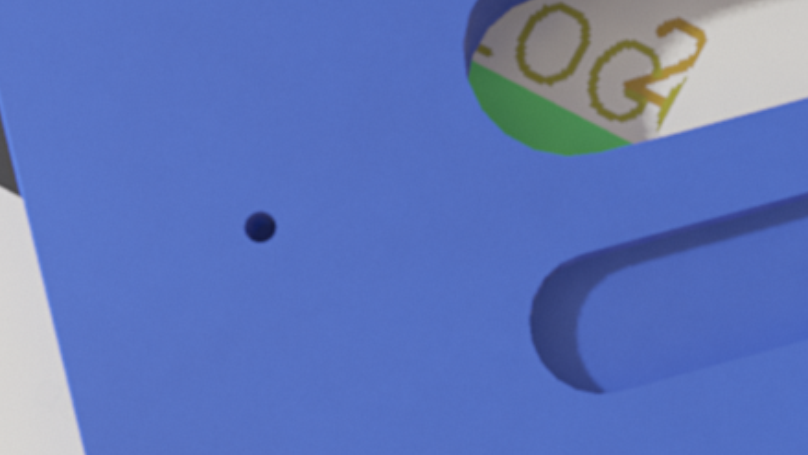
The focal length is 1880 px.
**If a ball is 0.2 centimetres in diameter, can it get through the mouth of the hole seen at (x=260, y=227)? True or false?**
true

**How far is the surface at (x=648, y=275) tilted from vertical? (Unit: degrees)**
90 degrees

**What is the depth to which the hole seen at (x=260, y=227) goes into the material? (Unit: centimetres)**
0.8 centimetres

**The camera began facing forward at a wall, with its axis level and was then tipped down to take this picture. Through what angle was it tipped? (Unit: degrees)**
77 degrees

